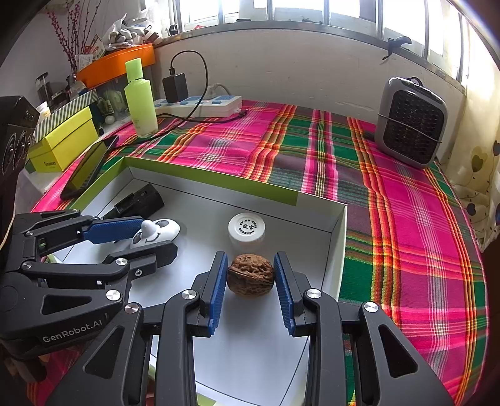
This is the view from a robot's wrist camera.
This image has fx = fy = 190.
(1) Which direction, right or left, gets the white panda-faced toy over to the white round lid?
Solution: right
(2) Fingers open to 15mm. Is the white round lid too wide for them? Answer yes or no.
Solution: yes
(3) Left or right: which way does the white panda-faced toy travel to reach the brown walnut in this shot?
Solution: right
